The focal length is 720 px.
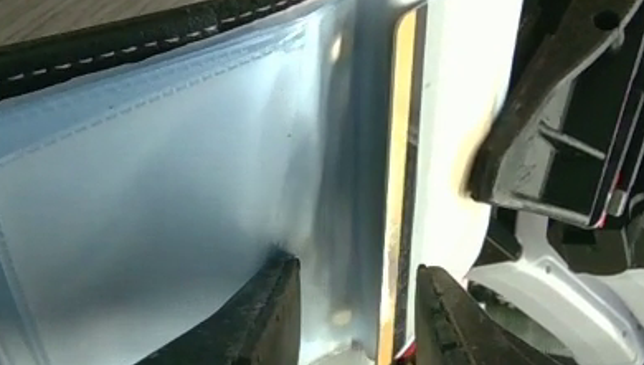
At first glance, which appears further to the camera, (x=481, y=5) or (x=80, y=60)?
(x=481, y=5)

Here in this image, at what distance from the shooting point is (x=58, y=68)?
10.1 cm

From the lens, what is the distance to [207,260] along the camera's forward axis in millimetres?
132

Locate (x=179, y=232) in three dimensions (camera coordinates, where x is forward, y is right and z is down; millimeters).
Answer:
(124, -24, 8)

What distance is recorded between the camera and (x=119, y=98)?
0.105 m

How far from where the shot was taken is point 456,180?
6.61 inches

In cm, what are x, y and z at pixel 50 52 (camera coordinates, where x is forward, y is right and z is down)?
(10.1, -3.7, -1.8)

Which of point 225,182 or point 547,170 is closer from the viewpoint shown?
point 225,182

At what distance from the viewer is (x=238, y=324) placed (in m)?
0.106

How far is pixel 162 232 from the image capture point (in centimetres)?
12.2

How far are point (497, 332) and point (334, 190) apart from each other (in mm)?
53

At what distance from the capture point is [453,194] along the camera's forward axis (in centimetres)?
16.9

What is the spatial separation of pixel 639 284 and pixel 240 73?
1.246 feet

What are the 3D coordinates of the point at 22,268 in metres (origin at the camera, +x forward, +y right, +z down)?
(0.106, -0.043, 0.012)

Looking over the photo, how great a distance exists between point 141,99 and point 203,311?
48 millimetres

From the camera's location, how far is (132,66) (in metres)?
0.107

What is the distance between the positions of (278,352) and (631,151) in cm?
17.6

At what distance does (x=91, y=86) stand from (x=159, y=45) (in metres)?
0.012

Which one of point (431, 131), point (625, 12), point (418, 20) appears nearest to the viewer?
point (418, 20)

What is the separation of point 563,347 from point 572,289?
0.082 metres

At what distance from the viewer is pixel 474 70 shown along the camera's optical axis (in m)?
0.155

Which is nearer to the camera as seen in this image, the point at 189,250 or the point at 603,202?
the point at 189,250

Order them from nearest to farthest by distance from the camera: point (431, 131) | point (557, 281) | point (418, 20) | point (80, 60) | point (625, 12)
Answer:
1. point (80, 60)
2. point (418, 20)
3. point (431, 131)
4. point (625, 12)
5. point (557, 281)
